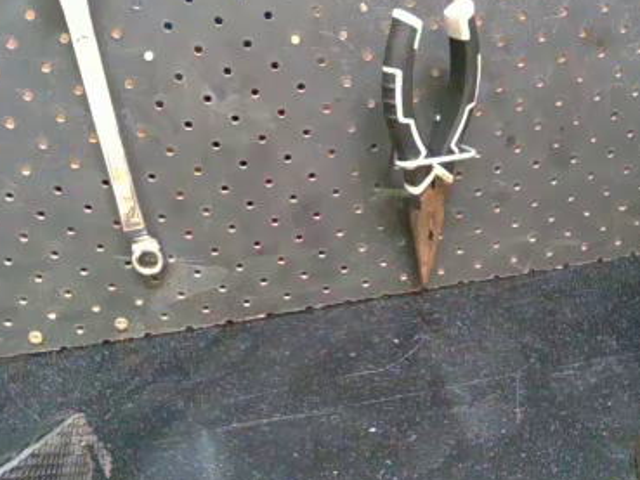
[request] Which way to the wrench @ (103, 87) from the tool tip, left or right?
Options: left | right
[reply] left
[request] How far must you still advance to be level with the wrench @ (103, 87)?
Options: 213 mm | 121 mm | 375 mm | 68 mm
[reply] 213 mm
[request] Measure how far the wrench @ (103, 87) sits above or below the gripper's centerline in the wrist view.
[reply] Up: 14 mm.
